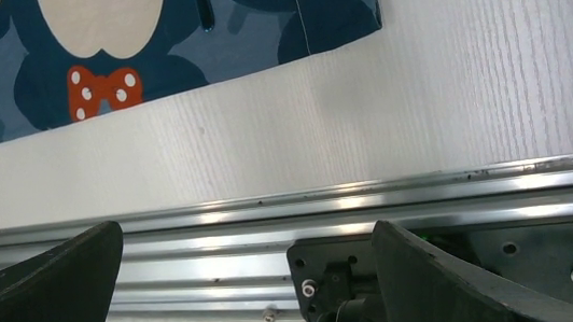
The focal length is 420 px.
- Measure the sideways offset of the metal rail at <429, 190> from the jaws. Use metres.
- Right: 0.120 metres
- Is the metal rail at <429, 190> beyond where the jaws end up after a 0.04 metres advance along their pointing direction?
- Yes
